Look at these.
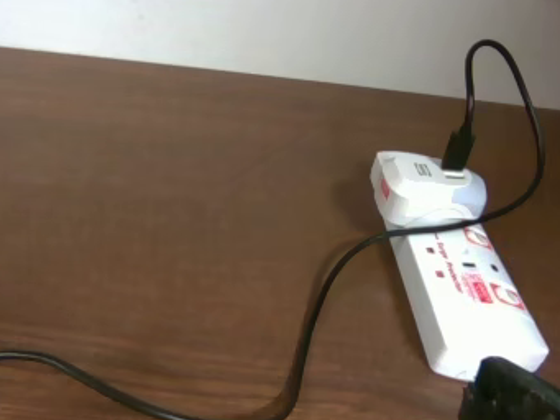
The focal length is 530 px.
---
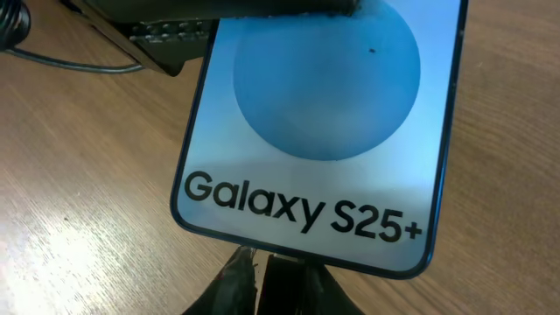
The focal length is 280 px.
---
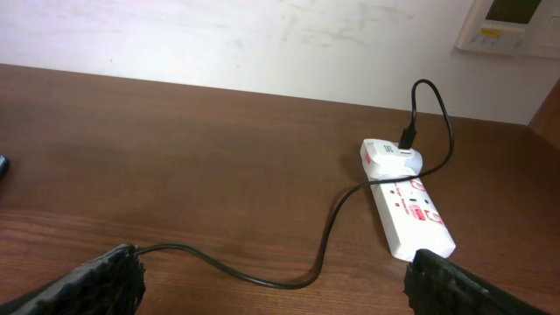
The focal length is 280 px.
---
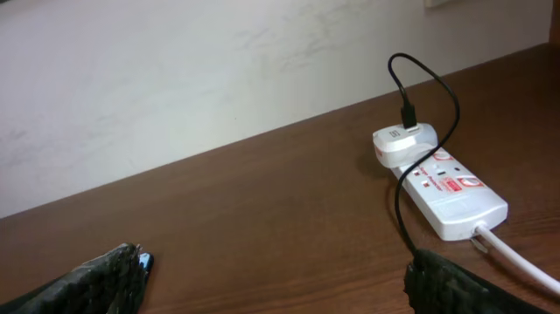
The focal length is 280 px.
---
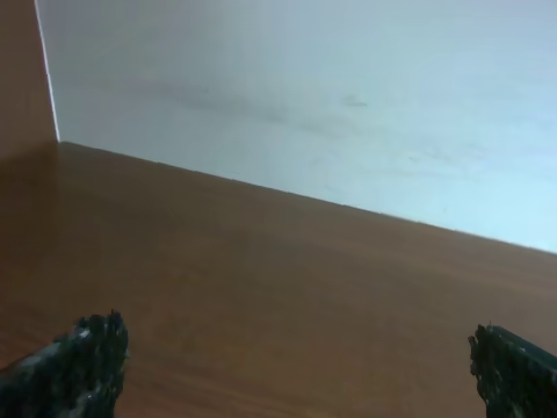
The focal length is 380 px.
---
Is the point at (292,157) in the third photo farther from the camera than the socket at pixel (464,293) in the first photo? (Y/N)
Y
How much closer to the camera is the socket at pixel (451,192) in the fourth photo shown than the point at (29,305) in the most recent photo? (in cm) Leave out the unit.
7.4
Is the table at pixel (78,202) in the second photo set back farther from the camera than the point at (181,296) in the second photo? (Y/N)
Y
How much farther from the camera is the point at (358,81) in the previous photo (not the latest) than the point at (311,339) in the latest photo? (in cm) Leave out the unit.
23.5
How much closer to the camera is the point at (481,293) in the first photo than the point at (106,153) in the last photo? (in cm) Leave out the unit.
36.6
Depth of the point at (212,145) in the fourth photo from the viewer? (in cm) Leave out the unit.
64.4
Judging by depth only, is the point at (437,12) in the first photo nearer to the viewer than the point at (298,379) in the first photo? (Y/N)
N
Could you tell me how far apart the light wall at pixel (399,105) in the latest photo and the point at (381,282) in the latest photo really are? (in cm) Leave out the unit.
27.3
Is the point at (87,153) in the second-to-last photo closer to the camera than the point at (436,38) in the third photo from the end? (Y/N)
N
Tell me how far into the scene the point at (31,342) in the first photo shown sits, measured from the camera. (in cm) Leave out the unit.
27.9
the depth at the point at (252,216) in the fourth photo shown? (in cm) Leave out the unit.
39.4
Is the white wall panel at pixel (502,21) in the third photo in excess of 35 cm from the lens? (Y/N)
Y
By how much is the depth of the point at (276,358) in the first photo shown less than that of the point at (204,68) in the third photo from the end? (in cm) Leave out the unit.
28.9
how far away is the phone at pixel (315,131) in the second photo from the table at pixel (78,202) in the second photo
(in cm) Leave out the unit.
35.6
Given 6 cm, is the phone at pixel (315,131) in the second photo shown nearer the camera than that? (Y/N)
N
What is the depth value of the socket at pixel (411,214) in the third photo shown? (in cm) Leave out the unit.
31.6
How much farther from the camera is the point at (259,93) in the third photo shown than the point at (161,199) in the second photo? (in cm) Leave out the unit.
30.0
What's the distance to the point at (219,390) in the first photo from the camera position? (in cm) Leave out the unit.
28.0
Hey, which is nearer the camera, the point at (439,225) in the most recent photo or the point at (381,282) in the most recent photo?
point at (381,282) in the most recent photo
